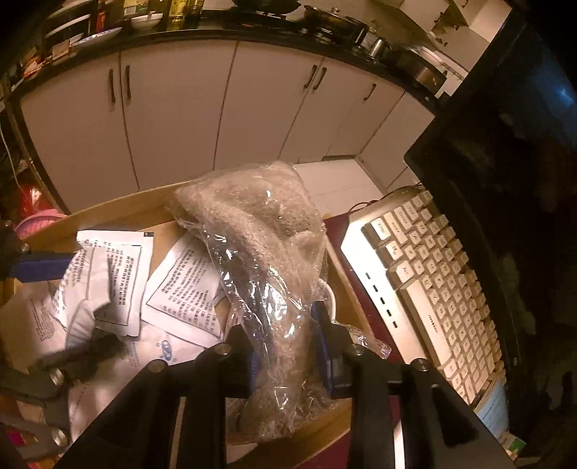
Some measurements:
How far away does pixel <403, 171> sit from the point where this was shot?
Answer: Pixel <403, 171> sits about 1.300 metres away.
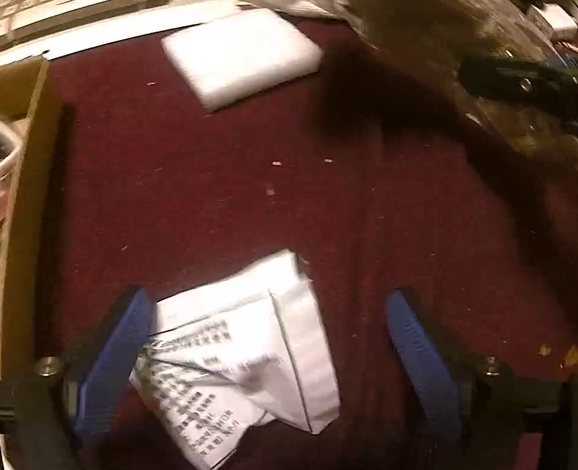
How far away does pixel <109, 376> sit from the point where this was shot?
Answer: Pixel <109, 376> sits about 0.081 metres away.
